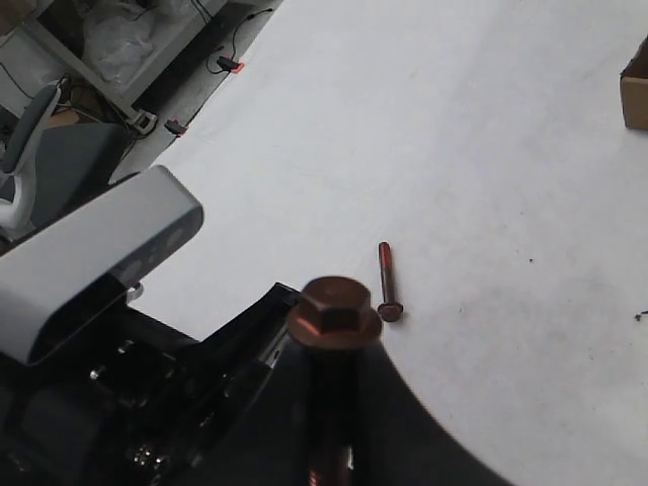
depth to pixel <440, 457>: 7 centimetres
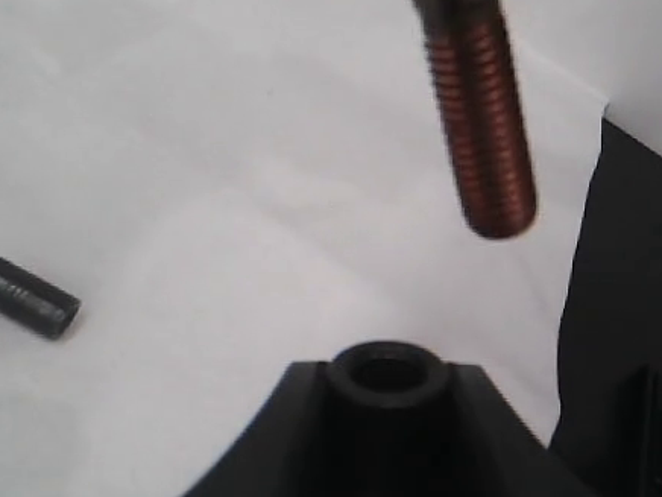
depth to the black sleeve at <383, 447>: 10 centimetres
